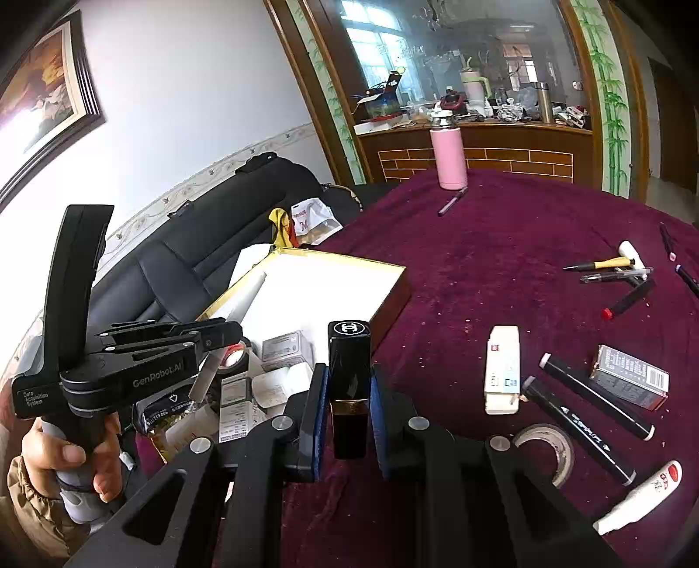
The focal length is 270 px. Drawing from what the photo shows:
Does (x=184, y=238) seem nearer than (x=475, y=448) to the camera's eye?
No

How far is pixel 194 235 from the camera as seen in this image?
1.025 m

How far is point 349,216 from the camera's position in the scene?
47.80 inches

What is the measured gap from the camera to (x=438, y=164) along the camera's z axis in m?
0.515

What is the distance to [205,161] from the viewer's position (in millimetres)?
1155

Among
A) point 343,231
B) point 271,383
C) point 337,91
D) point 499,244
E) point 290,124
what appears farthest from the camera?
point 290,124

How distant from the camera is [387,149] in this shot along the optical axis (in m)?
1.221

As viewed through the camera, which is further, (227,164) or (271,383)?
(227,164)

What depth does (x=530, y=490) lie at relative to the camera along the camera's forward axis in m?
0.043

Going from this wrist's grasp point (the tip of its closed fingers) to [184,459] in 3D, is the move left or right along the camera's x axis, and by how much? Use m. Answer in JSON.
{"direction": "left", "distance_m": 0.045}

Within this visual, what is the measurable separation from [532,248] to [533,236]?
38mm

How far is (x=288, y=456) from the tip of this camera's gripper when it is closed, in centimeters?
6.6

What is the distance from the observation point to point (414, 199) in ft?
1.751

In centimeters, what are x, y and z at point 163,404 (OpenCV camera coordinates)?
(-19.8, 11.1, 22.6)

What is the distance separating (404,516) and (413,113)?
143.2 cm

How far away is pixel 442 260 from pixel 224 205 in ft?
3.687

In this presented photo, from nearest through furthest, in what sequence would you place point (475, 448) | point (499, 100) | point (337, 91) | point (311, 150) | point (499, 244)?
point (475, 448)
point (499, 244)
point (499, 100)
point (337, 91)
point (311, 150)

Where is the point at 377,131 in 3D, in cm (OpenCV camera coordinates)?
(16.0, -86.8, 116.2)

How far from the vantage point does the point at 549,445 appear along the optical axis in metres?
0.142

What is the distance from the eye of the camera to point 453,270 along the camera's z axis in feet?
1.092

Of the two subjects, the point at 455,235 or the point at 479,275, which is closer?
the point at 479,275

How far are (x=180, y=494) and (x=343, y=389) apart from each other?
75mm

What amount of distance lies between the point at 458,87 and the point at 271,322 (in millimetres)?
1361

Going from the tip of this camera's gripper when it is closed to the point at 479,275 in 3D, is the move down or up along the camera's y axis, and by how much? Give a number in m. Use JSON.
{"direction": "up", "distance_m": 0.071}

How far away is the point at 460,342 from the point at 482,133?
1.049m

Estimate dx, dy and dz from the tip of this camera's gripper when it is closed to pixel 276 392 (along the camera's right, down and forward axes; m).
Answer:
(-0.065, 0.047, 0.104)

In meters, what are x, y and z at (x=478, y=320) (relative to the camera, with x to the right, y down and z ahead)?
(0.142, 0.020, 0.262)
